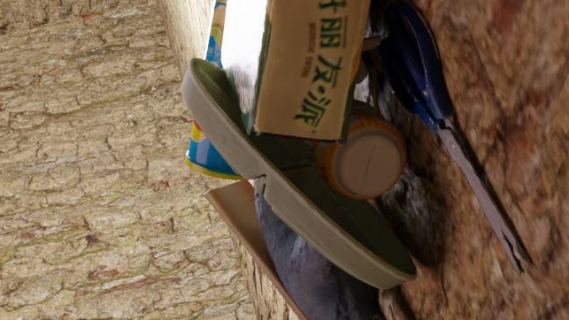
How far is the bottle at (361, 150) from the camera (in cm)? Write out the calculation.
Edge pixels: (390, 123), (333, 190)
Real span ≈ 6.5 cm
Span in pixels = √((390 − 333)² + (190 − 123)²) = 88 px
Focal length ≈ 810 px
Distance from the camera = focal length × real span ÷ span in pixels = 810 × 6.5 ÷ 88 = 59.8 cm
